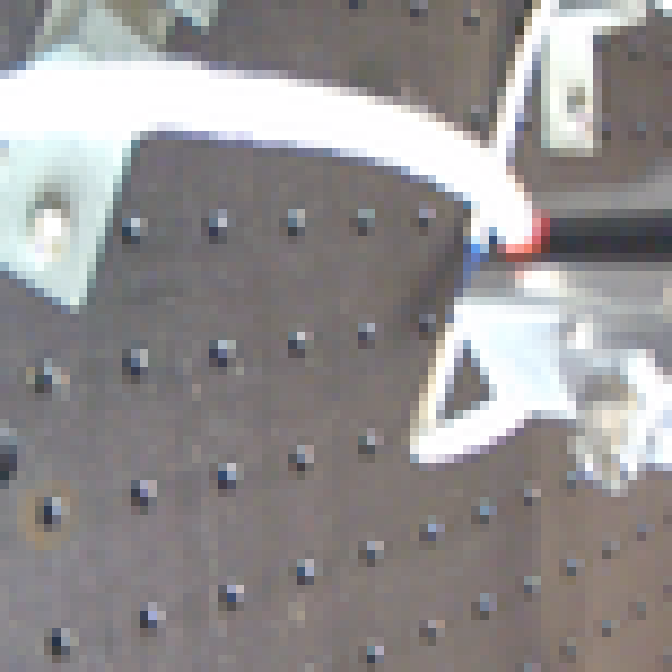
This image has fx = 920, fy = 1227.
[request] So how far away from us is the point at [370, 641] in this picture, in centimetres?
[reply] 26.9
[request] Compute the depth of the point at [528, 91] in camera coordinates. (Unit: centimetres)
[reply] 30.4
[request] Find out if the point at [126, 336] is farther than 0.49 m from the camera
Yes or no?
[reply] No
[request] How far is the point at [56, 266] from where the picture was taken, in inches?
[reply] 7.9
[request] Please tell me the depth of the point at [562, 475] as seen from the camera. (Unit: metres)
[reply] 0.325
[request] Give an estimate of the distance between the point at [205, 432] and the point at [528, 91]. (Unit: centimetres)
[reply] 14.7
